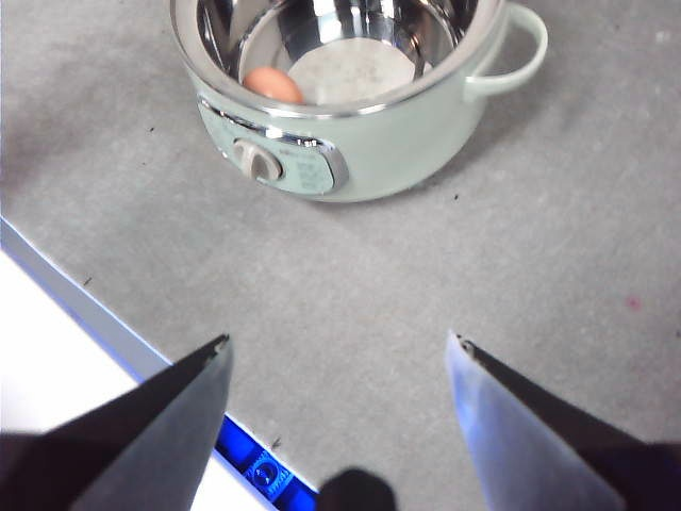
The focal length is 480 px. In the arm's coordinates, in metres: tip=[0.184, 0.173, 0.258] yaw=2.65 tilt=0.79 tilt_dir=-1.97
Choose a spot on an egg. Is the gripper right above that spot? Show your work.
Egg: at (268, 82)
Going straight down, the gripper lands at: (374, 420)
Gap right in the image ≈ -0.078 m
Gap up in the image ≈ 0.243 m
Image right, in the arm's axes = (cos(yaw), sin(yaw)) = (cos(2.65), sin(2.65)) = (-0.882, 0.472)
Image up, in the arm's axes = (-sin(yaw), cos(yaw)) = (-0.472, -0.882)
Move = gap right · image right + gap up · image up = -0.078 · (-0.882, 0.472) + 0.243 · (-0.472, -0.882) = (-0.046, -0.251) m
New position = tip + move = (0.184, 0.173) + (-0.046, -0.251) = (0.138, -0.078) m
Distance to move = √((-0.046)² + (-0.251)²) = 0.255 m
Lined up (within 0.02 m)? 0.255 ≥ 0.02, so no
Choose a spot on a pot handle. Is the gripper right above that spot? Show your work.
Pot handle: at (521, 16)
Going straight down, the gripper lands at: (374, 420)
Gap right in the image ≈ 0.105 m
Gap up in the image ≈ 0.250 m
Image right, in the arm's axes = (cos(yaw), sin(yaw)) = (cos(2.65), sin(2.65)) = (-0.882, 0.472)
Image up, in the arm's axes = (-sin(yaw), cos(yaw)) = (-0.472, -0.882)
Move = gap right · image right + gap up · image up = 0.105 · (-0.882, 0.472) + 0.250 · (-0.472, -0.882) = (-0.211, -0.171) m
New position = tip + move = (0.184, 0.173) + (-0.211, -0.171) = (-0.027, 0.002) m
Distance to move = √((-0.211)² + (-0.171)²) = 0.272 m
Lined up (within 0.02 m)? 0.272 ≥ 0.02, so no
